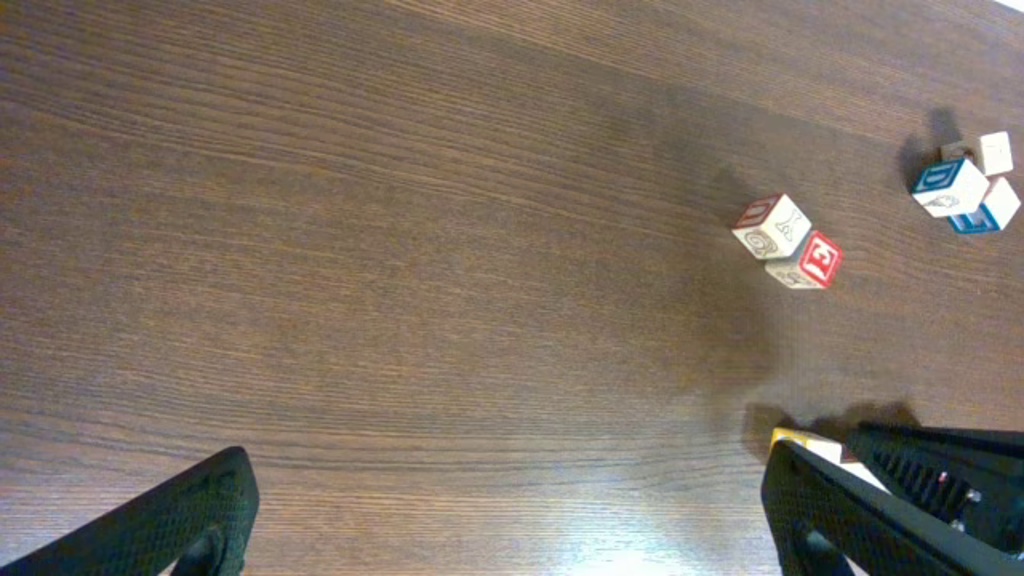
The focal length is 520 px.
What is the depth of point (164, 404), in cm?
26.4
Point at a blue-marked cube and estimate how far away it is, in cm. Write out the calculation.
Pixel: (951, 186)
Edge pixels: (946, 162), (954, 214)
Size in pixels = √((954 - 946)² + (214 - 162)²) = 53 px
Physical size ≈ 4.1 cm
Depth = focal length · physical size / size in pixels = 520 · 4.1 / 53 = 40.2 cm
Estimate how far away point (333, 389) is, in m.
0.287
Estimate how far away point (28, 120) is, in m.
0.249
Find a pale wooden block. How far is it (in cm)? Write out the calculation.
Pixel: (773, 224)
Edge pixels: (749, 250), (794, 205)
Size in pixels = √((794 - 749)² + (250 - 205)²) = 64 px
Physical size ≈ 4.0 cm
Depth = focal length · physical size / size in pixels = 520 · 4.0 / 64 = 32.5 cm
